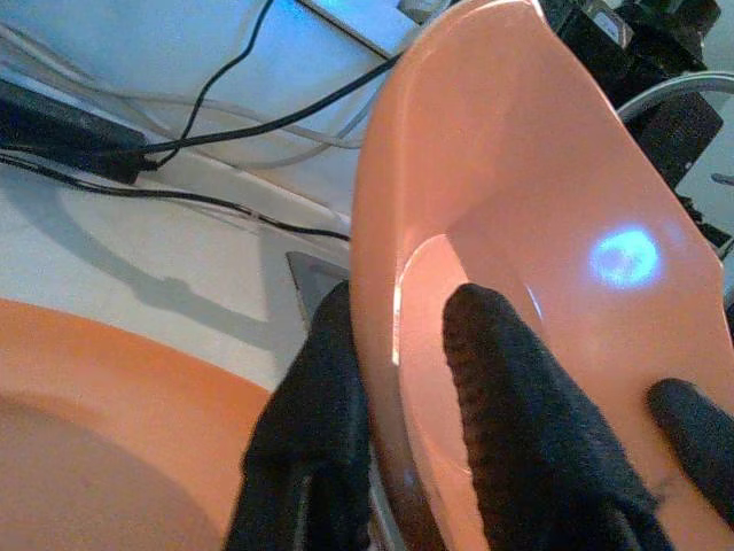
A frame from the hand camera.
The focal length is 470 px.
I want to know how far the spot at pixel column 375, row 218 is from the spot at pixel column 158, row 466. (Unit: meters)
0.149

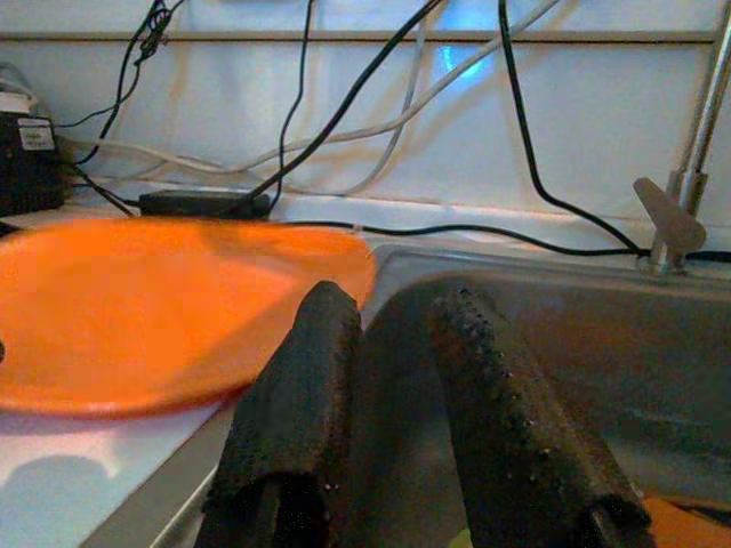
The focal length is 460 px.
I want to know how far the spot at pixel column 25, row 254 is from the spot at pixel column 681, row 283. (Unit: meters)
0.496

